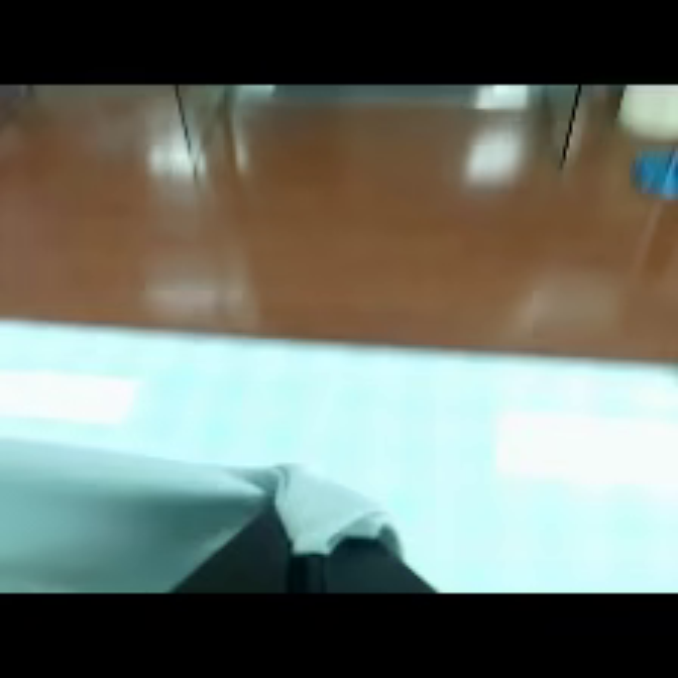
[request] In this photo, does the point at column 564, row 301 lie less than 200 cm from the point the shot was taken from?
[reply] yes
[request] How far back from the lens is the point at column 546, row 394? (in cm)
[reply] 73.2
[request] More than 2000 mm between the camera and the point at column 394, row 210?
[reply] no
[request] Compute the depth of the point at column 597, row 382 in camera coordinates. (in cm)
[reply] 74.0
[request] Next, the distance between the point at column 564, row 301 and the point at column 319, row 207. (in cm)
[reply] 35.0
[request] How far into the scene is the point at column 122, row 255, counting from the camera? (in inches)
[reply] 36.6
